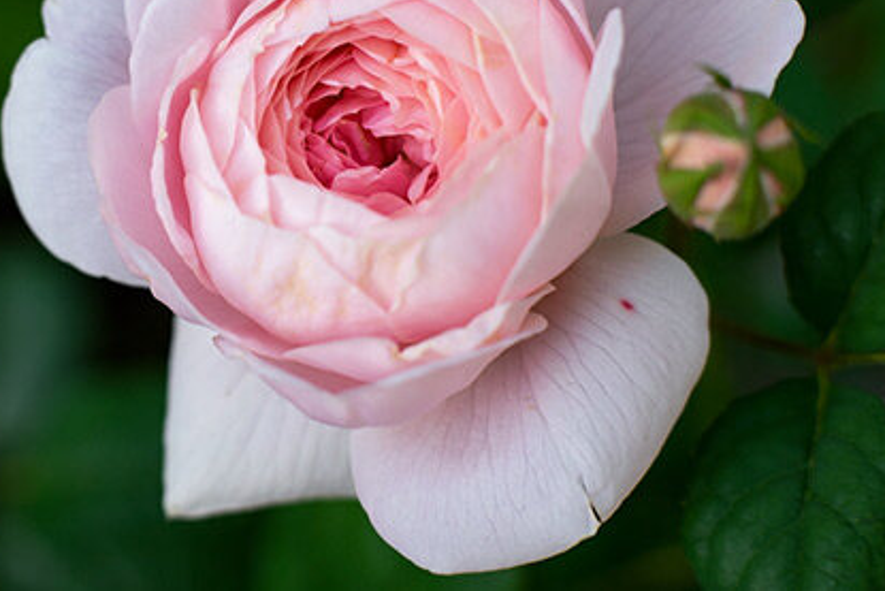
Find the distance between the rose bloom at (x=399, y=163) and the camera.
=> 239 millimeters
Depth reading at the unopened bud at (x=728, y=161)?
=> 211 millimeters
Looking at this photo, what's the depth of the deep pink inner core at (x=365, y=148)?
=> 243 millimeters
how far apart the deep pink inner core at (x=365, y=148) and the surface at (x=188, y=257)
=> 27 millimeters
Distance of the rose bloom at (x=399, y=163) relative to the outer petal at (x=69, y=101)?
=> 41 millimeters
